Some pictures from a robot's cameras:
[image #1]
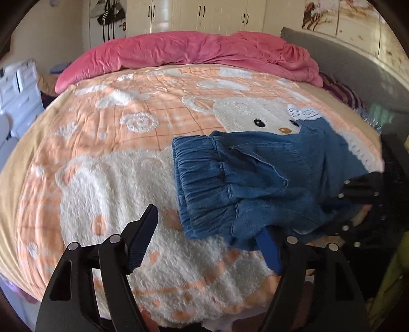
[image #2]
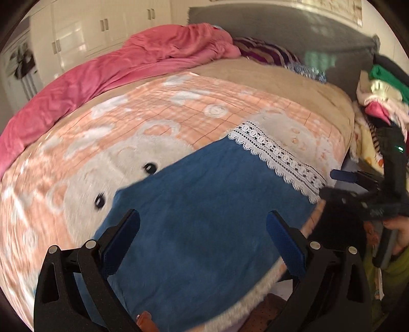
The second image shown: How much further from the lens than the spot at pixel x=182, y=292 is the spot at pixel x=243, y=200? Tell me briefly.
by 8.0 cm

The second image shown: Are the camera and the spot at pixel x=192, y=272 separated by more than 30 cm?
No.

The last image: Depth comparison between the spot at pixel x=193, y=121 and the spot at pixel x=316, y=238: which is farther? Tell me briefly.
The spot at pixel x=193, y=121, by depth.

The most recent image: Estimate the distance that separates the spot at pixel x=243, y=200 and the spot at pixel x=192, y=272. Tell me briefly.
About 12.0 cm, straight-line.

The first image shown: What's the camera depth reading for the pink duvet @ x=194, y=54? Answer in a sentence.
It's roughly 66.6 cm from the lens.

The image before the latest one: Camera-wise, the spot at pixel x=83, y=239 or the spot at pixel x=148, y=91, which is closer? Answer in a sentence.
I'd say the spot at pixel x=83, y=239.

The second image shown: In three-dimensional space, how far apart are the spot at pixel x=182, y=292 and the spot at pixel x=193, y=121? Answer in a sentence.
It comes to 34.5 cm.

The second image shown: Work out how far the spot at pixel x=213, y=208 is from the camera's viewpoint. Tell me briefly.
About 20.7 cm from the camera.

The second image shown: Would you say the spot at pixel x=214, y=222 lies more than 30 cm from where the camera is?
No.

